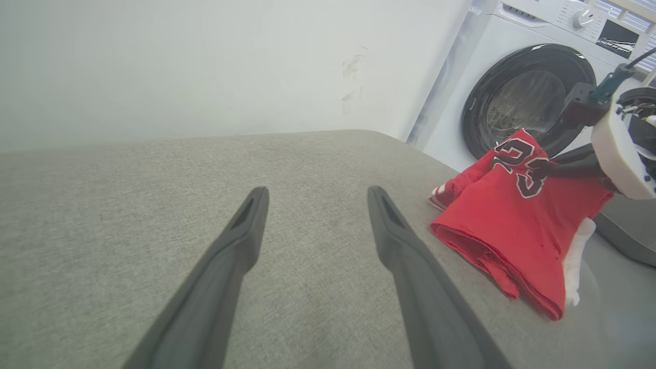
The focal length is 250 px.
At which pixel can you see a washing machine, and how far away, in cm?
[528,97], 98.7 cm

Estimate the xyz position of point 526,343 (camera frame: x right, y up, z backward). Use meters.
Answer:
(0.170, -0.143, -0.204)

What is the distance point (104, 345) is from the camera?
11.9cm

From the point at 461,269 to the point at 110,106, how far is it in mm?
565

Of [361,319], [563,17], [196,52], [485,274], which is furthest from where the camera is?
[563,17]

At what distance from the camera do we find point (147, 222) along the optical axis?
0.624ft

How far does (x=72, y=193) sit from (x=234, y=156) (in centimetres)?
15.8

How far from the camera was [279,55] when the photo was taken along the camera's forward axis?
566 mm

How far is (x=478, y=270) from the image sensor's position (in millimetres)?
258

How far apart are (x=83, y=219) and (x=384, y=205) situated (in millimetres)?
217

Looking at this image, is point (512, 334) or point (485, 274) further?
point (485, 274)

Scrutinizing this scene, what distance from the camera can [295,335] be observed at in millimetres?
151

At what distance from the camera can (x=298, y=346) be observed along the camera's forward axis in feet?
0.48

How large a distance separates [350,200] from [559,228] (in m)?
0.25

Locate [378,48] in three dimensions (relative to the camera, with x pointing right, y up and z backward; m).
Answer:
(0.159, 0.387, -0.766)

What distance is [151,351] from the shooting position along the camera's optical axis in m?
0.05

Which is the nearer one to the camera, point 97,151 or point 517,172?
point 97,151

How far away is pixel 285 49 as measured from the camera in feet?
1.87
